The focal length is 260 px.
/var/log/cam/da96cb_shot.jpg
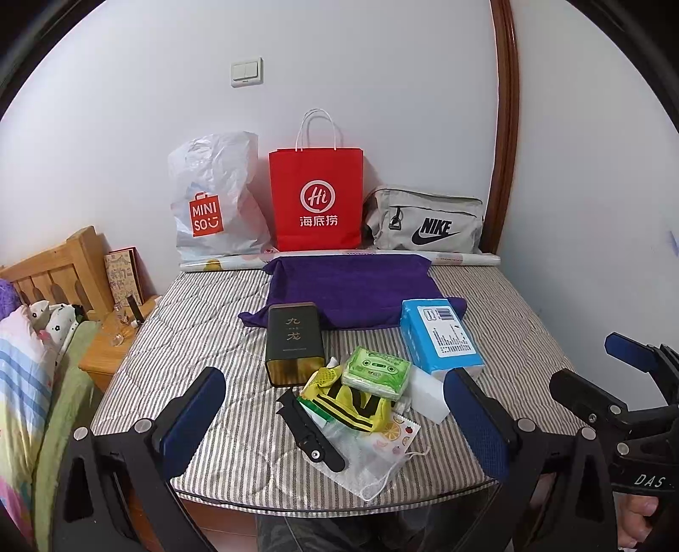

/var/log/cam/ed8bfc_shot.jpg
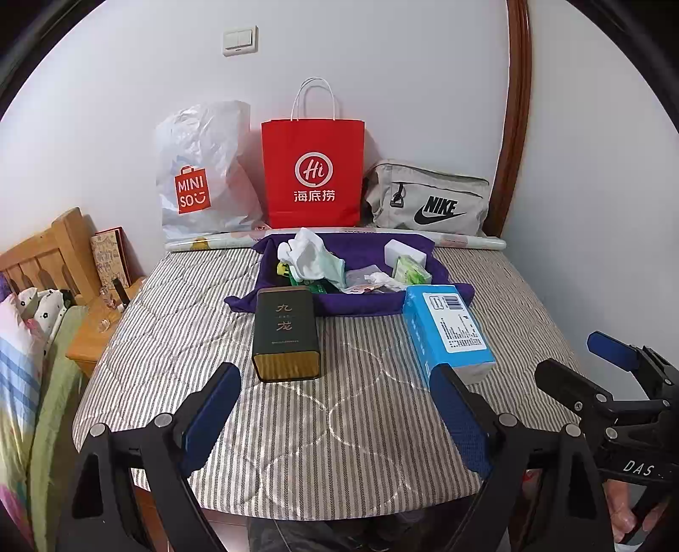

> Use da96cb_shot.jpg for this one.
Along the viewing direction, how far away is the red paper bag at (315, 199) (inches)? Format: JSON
{"estimate_in": 24.3}
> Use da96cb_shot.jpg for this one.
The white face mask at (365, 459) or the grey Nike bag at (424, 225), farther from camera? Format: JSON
{"estimate": "grey Nike bag"}
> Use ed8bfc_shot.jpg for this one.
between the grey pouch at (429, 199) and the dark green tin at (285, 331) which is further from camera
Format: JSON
{"estimate": "grey pouch"}
